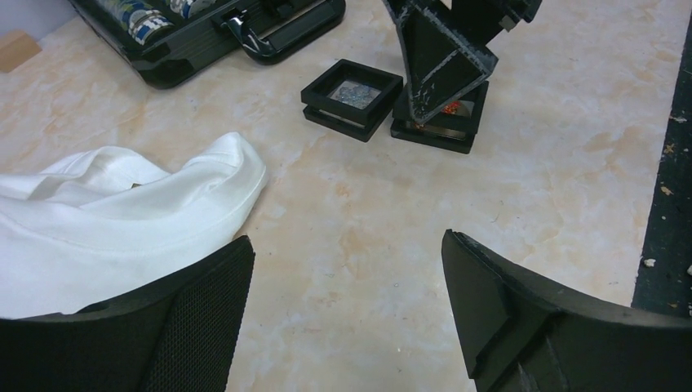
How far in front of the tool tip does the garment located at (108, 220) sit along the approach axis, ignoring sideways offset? 57 millimeters.
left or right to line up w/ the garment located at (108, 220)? Left.
